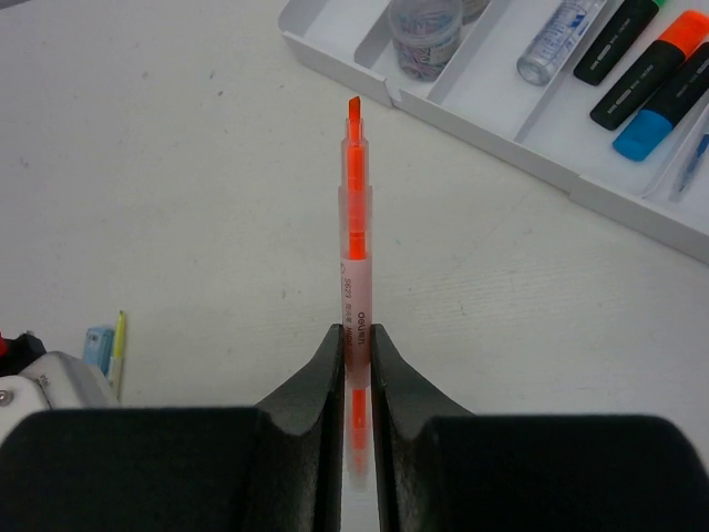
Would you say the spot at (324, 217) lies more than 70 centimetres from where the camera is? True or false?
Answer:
false
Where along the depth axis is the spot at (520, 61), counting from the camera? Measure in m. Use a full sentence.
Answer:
Looking through the camera, the spot at (520, 61) is about 0.353 metres away.
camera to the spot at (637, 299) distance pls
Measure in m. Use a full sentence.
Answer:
The z-distance from the camera to the spot at (637, 299) is 0.317 metres.
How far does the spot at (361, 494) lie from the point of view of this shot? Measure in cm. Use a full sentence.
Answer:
The spot at (361, 494) lies at roughly 33.8 centimetres from the camera.
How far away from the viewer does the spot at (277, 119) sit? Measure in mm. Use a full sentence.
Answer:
From the viewpoint of this photo, the spot at (277, 119) is 430 millimetres away.
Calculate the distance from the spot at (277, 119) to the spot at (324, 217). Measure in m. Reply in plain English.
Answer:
Straight-line distance, the spot at (277, 119) to the spot at (324, 217): 0.119 metres.
